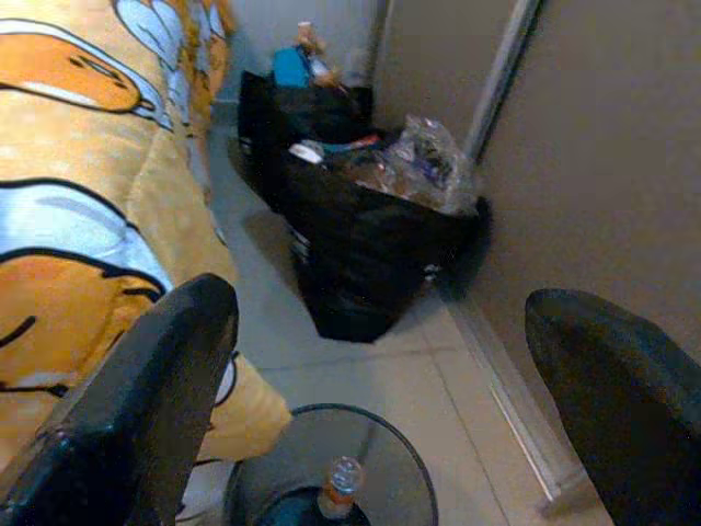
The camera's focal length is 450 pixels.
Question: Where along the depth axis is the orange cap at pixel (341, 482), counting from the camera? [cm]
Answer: The depth is 59 cm.

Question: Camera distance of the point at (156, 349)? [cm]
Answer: The point at (156, 349) sits about 7 cm away.

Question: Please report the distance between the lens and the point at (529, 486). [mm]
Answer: The camera is 802 mm from the point at (529, 486).

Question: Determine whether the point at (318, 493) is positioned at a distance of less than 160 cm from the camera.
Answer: Yes

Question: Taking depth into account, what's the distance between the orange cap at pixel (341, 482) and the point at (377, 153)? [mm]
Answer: Close to 637 mm.

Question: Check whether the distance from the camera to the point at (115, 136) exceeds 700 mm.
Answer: No

